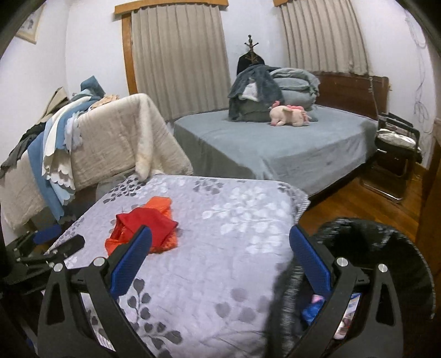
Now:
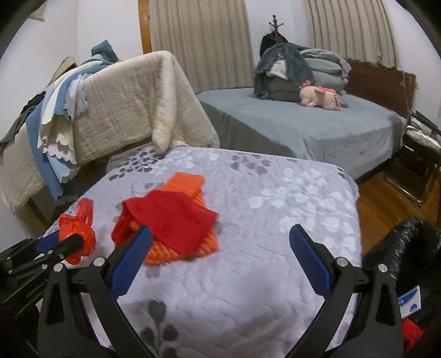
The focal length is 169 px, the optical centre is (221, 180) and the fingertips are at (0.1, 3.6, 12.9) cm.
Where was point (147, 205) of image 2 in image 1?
[133, 217]
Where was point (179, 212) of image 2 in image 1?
[152, 221]
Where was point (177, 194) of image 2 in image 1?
[151, 210]
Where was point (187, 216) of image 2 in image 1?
[157, 224]
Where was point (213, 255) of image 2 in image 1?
[174, 249]
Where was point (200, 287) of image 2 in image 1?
[166, 268]
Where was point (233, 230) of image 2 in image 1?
[189, 234]
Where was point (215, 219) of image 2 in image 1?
[177, 226]
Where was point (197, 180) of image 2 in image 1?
[166, 201]
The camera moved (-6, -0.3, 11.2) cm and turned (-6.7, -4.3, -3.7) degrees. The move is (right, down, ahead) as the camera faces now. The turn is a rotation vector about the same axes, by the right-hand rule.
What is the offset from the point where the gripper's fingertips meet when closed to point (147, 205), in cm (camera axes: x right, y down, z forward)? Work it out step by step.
Same point in image 1: (133, 217)
Lens distortion: too large to triangulate
Estimated depth ≈ 20.0 cm
Right of the camera ≈ -9.4 cm
Down from the camera ≈ 3.2 cm
Offset = (right, down, depth) − fingertips = (-9.4, 3.2, 20.0) − (0.1, 3.6, 12.9) = (-9.5, -0.4, 7.1) cm
If I closed now, would that point be between the fingertips? no
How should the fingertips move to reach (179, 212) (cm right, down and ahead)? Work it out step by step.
Same point in image 1: (152, 221)
Lens distortion: too large to triangulate
Estimated depth ≈ 20.4 cm
Right of the camera ≈ -5.3 cm
Down from the camera ≈ 4.0 cm
Offset = (right, down, depth) − fingertips = (-5.3, 4.0, 20.4) − (0.1, 3.6, 12.9) = (-5.4, 0.4, 7.5) cm
If I closed now, would that point be between the fingertips? no
